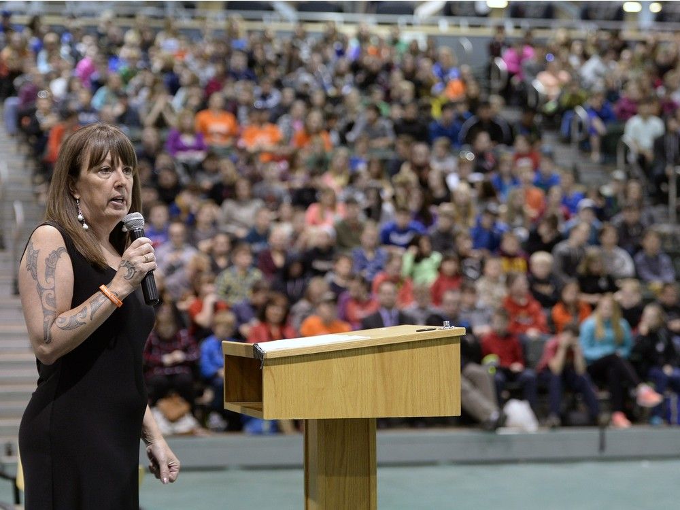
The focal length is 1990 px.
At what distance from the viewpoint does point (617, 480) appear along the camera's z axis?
539 inches

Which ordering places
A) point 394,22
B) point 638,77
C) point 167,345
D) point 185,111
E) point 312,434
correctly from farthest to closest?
point 394,22 > point 638,77 > point 185,111 > point 167,345 > point 312,434

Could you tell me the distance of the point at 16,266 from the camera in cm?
1719

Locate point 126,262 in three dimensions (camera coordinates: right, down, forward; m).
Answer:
(-0.47, 0.02, 4.36)

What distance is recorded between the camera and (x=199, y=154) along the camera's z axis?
2137cm

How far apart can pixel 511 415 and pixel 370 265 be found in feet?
10.6

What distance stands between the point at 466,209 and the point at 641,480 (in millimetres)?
7117

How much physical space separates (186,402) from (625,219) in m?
7.39

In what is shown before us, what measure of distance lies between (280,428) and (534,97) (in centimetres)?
1407

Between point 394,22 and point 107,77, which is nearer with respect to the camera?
point 107,77

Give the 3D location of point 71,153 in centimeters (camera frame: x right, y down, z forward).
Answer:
(-62, -24, 461)

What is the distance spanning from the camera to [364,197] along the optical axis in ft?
66.4

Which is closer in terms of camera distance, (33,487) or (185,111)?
(33,487)

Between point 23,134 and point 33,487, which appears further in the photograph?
point 23,134

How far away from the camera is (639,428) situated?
607 inches

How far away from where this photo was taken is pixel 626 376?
52.6 feet

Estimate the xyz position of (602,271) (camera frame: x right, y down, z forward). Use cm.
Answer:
(247, 16, 1866)

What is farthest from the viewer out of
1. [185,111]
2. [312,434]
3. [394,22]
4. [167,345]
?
[394,22]

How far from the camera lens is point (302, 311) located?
1600 cm

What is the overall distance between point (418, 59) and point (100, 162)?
24560mm

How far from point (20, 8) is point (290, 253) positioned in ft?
54.8

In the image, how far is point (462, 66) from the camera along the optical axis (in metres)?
29.4

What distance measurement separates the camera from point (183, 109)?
2258cm
